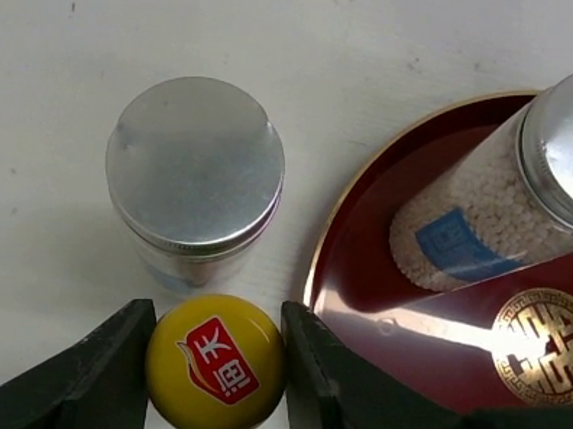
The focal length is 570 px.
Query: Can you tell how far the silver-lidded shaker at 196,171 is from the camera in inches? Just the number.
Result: 7.0
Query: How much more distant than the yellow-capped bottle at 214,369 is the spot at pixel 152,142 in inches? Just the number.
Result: 2.2
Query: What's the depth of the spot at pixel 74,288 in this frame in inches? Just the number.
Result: 11.9
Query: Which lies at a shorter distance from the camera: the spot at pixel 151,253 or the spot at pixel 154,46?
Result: spot at pixel 151,253
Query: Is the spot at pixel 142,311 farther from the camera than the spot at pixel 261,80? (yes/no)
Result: No
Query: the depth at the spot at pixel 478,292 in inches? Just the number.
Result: 13.3
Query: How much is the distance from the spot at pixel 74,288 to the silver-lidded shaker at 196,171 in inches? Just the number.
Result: 6.5
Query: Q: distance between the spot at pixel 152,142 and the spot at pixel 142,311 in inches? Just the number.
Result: 2.6
